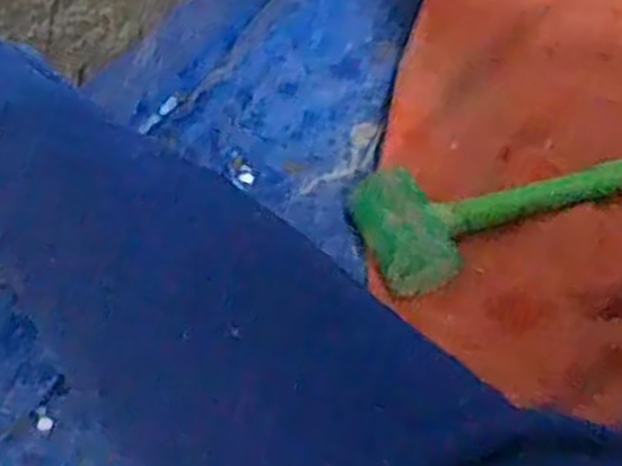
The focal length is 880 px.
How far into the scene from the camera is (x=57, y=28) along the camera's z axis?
0.64 metres

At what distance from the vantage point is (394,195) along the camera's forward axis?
735mm

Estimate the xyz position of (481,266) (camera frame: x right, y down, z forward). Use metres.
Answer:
(0.135, 0.025, 0.744)

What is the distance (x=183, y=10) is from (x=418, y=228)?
0.28 meters

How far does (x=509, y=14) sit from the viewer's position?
0.92m

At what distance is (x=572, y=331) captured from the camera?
731 millimetres

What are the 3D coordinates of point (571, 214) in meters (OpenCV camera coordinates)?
(0.222, -0.018, 0.801)

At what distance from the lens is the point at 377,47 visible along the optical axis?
88.7cm

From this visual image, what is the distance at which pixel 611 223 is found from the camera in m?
0.80

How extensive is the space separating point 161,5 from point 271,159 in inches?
6.68

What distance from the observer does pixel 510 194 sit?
0.80 m

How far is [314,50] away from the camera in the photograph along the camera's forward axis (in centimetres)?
84.7

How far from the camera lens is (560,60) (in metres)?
0.92

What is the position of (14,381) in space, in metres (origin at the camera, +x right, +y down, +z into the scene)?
(-0.223, 0.112, 0.650)
